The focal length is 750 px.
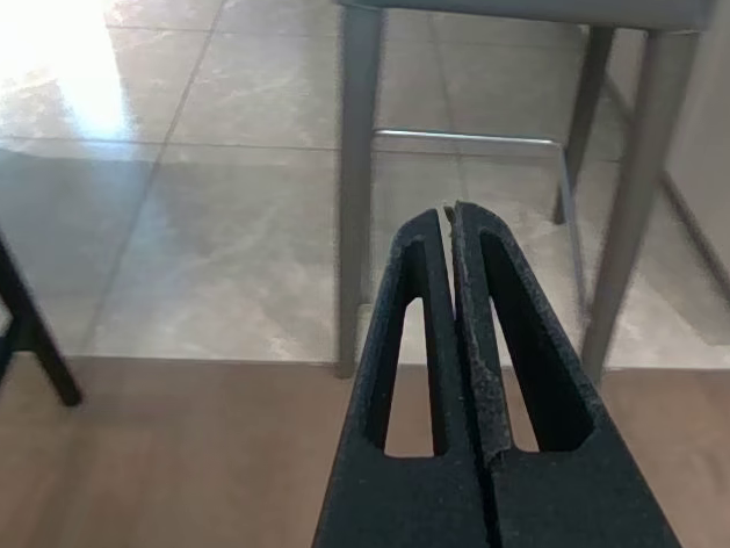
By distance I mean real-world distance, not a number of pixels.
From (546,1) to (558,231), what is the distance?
726 mm

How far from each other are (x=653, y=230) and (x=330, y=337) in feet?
2.294

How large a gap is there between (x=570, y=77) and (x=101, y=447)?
5.033 ft

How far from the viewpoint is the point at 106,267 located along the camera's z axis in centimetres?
130.3

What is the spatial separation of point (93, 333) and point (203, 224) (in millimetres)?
321

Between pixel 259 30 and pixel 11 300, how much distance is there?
4.673 ft

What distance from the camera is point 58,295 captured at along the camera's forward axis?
1.246m

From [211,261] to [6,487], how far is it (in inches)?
19.61

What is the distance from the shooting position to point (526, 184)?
1568 millimetres

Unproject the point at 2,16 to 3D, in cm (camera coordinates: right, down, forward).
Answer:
(-101.9, -72.6, 211.5)

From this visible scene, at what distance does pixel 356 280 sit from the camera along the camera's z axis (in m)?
1.014

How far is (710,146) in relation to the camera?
1253 mm

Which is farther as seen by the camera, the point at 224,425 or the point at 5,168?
the point at 5,168

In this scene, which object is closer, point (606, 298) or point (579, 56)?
point (606, 298)

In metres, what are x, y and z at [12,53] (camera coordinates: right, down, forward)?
(-0.906, -0.567, 1.934)

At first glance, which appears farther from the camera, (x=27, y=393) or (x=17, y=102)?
(x=17, y=102)

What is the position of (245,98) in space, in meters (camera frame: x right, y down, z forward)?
(-0.287, -0.426, 1.808)

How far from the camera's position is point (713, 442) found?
105.6 cm

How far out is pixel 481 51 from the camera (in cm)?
209.0

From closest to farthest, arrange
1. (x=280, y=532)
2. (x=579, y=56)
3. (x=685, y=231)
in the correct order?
(x=280, y=532), (x=685, y=231), (x=579, y=56)

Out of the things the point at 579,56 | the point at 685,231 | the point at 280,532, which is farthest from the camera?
the point at 579,56

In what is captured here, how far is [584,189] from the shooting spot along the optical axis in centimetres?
155.8

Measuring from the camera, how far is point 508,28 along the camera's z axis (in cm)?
223.2
